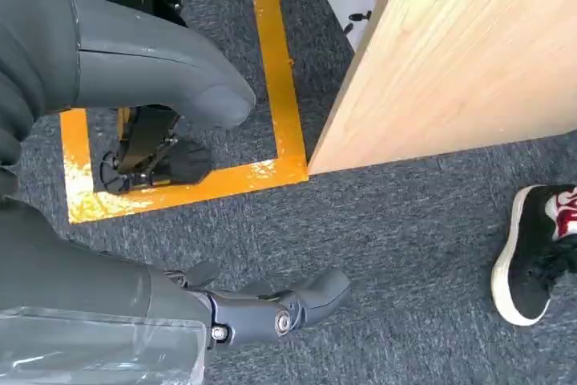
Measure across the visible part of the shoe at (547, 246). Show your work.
Physical size ≈ 28.0 cm
Edges: (523, 326), (567, 184)
Size in the image = sqrt((567 - 523)^2 + (326 - 184)^2) = 149 px
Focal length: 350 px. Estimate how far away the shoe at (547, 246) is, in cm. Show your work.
Distance from the camera = focal length * physical size / size in the image = 350 * 28.0 / 149 = 65.8 cm
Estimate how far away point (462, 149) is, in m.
0.755
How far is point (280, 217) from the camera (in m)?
0.749
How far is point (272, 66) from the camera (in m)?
0.811
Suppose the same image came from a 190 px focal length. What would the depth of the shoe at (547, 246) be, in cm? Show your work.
Distance from the camera = focal length * physical size / size in the image = 190 * 28.0 / 149 = 35.7 cm
